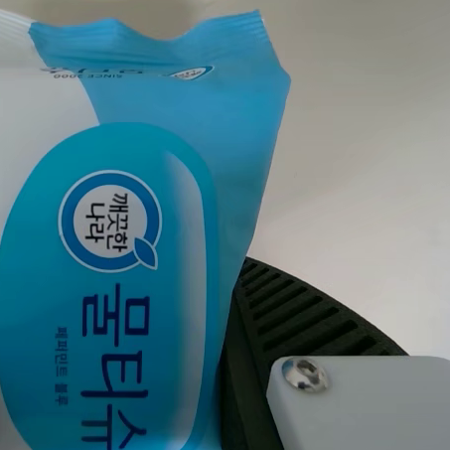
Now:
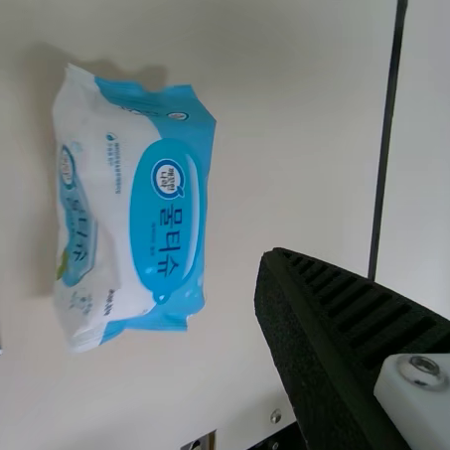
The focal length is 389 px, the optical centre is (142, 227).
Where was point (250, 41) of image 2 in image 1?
out of view
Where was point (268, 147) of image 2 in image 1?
[429, 142]
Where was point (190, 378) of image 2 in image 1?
out of view
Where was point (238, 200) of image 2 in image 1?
[364, 235]
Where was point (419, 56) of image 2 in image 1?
out of view
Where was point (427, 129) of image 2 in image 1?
out of view
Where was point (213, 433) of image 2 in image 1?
out of view
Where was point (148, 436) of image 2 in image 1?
out of view
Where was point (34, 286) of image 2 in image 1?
out of view
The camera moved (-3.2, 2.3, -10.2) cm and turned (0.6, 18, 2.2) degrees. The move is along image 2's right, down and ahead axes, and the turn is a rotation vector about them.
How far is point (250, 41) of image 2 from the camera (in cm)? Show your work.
Same point in image 1: out of view, so can't triangulate
Depth ≈ 27.0 cm
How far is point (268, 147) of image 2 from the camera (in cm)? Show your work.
Same point in image 1: (429, 142)
Lens distortion: too large to triangulate
Depth ≈ 29.8 cm
